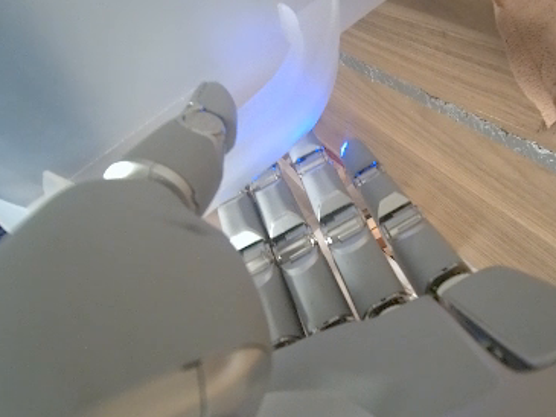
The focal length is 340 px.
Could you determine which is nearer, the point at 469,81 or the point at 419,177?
the point at 469,81

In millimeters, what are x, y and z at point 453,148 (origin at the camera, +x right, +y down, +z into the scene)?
(191, -60, 353)

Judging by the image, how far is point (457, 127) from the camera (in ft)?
1.069

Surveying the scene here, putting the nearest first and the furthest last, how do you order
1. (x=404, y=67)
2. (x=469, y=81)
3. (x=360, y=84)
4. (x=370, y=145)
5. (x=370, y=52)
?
(x=469, y=81), (x=404, y=67), (x=370, y=52), (x=360, y=84), (x=370, y=145)

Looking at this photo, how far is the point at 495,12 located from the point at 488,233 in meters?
0.259

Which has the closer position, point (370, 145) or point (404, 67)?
point (404, 67)

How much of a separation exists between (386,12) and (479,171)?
17.0 cm

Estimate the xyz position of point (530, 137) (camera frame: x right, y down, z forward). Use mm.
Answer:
(203, -53, 253)

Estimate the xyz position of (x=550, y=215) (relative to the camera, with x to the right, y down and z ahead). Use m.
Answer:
(0.249, 0.005, 0.280)

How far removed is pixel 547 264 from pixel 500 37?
22.8 centimetres

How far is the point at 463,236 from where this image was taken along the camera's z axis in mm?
450

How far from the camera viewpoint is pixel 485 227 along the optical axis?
0.387 m

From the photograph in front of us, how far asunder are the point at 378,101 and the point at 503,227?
207mm

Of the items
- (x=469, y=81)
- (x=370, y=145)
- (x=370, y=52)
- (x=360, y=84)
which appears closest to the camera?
(x=469, y=81)

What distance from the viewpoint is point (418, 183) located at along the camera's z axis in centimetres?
47.3

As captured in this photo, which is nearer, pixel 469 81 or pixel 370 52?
pixel 469 81

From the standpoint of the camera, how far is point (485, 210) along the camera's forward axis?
0.368m

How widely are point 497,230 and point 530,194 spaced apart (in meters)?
0.091

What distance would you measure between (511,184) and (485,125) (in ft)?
0.204

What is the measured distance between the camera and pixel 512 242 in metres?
0.356

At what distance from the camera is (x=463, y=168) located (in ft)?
1.175

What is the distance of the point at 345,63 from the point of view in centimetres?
45.4

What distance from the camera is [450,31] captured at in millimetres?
269
